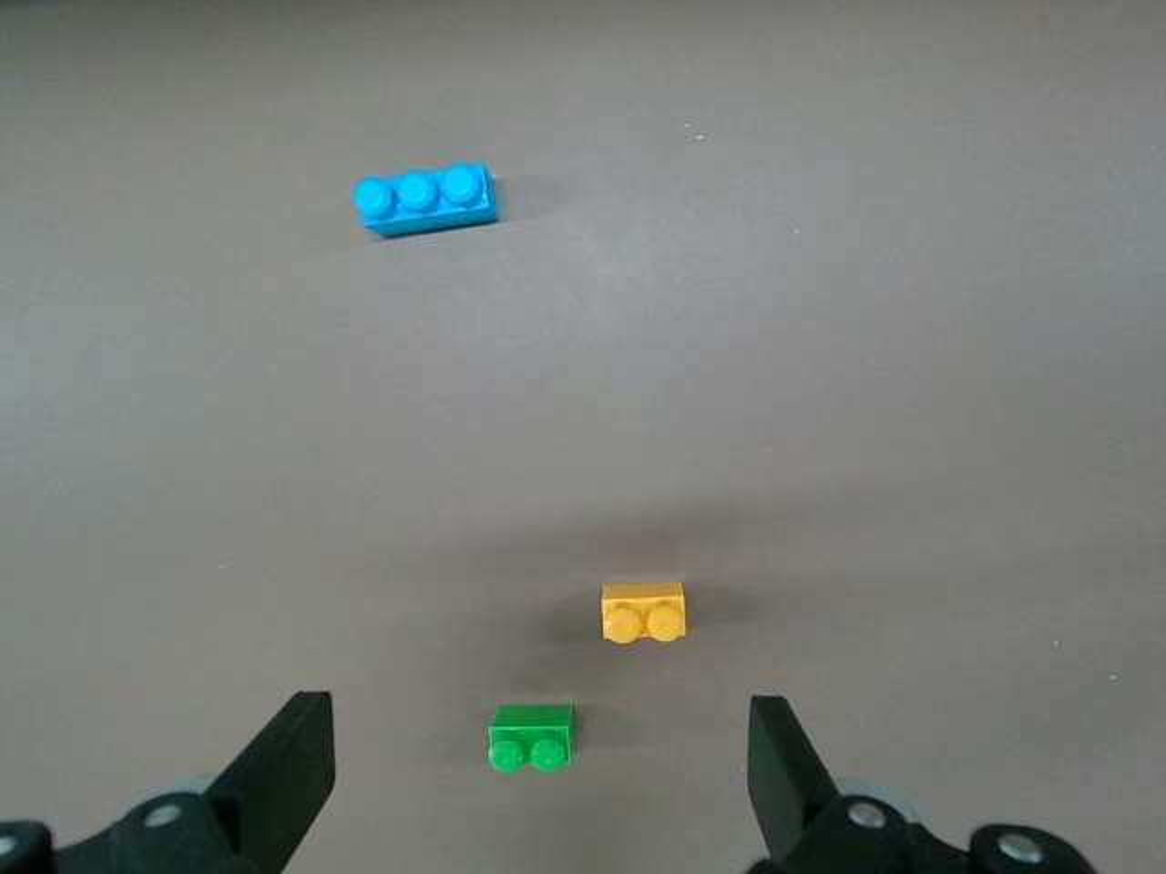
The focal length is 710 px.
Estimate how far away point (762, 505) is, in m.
0.556
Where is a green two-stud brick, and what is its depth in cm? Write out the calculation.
Location: (529, 732)
Edges: (489, 738), (572, 738)
Size in pixels = 572 − 489 = 83 px
Actual size ≈ 6.5 cm
Distance from the camera = focal length × actual size / size in pixels = 710 × 6.5 / 83 = 55.6 cm
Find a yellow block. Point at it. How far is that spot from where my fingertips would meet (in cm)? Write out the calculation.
Where the fingertips would meet: pixel (544, 711), depth ≈ 16.4 cm
Yellow block: pixel (638, 609), depth ≈ 53.7 cm
Ahead = object depth − fingertip depth = 53.7 − 16.4 = 37.3 cm
Right of the fingertips ≈ 4.8 cm
Down from the fingertips ≈ 6.3 cm
Total distance = √(ahead² + right² + down²) = √(37.3² + 4.8² + 6.3²) = 38.1 cm
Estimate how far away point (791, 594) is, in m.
0.565
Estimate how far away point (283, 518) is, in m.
0.575
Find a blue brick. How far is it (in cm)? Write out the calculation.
Location: (414, 201)
Edges: (357, 210), (492, 190)
Size in pixels = √((492 − 357)² + (210 − 190)²) = 136 px
Actual size ≈ 9.6 cm
Distance from the camera = focal length × actual size / size in pixels = 710 × 9.6 / 136 = 50.1 cm
